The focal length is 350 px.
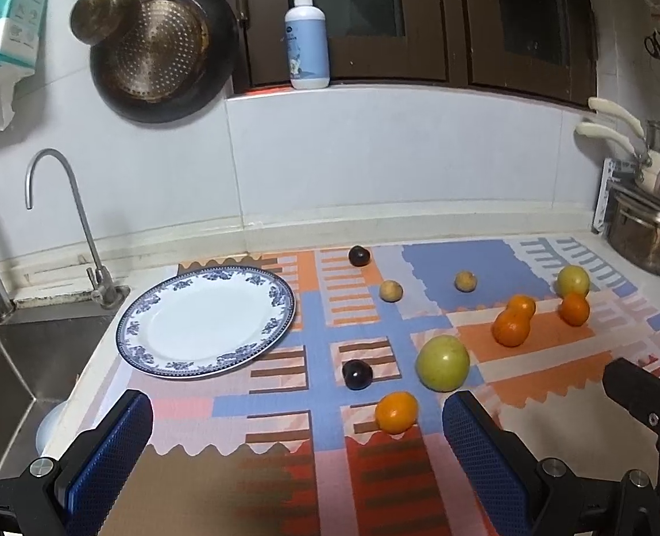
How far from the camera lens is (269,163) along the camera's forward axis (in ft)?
1.649

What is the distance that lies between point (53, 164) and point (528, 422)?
72.4 centimetres

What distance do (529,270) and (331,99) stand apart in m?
0.382

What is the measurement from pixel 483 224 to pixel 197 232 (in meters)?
0.480

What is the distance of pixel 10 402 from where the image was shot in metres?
0.422

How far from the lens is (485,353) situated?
1.070 feet

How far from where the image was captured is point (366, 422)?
0.264 m

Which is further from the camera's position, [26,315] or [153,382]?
[26,315]

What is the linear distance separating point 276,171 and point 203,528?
1.512 ft

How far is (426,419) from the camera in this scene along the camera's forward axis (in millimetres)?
262

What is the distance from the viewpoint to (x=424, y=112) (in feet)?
1.612

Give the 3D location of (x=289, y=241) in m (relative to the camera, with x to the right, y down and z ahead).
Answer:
(-0.063, -0.042, 0.550)

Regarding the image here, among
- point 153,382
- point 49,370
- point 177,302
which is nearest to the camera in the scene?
point 153,382

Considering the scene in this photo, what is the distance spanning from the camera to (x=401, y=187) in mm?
546

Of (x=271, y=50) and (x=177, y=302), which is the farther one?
(x=271, y=50)

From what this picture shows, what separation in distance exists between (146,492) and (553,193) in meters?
0.757

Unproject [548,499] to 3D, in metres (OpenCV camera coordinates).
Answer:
(0.049, 0.047, 0.052)

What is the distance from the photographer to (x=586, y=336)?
1.091 ft

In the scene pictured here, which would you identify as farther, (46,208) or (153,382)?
(46,208)

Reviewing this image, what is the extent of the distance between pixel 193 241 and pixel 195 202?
0.062 metres

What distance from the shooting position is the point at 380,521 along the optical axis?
186mm

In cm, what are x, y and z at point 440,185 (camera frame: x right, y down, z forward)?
(18.3, -13.6, 55.2)

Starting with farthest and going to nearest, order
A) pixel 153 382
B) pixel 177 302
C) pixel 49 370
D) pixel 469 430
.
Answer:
1. pixel 49 370
2. pixel 177 302
3. pixel 153 382
4. pixel 469 430
